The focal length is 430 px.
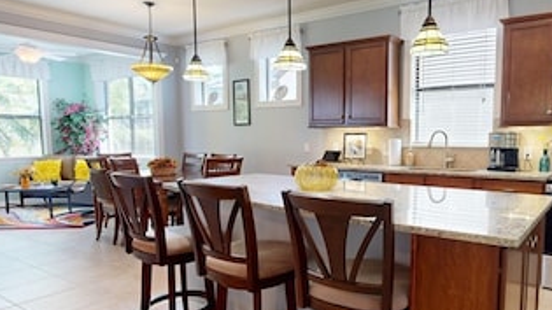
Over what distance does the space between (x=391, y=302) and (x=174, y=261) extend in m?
1.40

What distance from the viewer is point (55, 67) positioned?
375 inches

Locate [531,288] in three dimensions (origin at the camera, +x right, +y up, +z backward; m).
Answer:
(1.27, -0.66, -1.93)

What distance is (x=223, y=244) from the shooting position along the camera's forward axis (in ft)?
6.86

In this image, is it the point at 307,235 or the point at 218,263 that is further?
the point at 218,263

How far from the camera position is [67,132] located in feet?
30.3

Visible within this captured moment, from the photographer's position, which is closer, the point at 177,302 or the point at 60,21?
the point at 177,302

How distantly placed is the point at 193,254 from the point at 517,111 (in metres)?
2.94

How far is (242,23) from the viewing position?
6.18 m

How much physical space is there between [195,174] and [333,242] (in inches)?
172

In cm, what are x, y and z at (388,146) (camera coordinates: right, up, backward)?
(127, 9, -464)

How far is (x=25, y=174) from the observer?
7739 mm

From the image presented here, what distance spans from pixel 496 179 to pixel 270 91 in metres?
3.42

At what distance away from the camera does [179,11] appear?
573cm

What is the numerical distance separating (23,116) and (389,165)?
295 inches

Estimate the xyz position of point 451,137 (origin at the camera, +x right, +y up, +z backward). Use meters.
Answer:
(1.82, 0.18, -4.23)

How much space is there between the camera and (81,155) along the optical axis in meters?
9.16

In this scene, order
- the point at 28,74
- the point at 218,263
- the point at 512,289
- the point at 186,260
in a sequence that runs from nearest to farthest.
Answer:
the point at 512,289 < the point at 218,263 < the point at 186,260 < the point at 28,74

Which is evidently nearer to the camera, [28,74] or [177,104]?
[177,104]

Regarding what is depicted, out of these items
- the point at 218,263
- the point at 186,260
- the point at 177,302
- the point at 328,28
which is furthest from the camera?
the point at 328,28

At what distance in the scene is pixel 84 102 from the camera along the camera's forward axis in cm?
972

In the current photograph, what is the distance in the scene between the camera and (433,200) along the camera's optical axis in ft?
6.84

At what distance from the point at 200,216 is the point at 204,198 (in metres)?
0.39
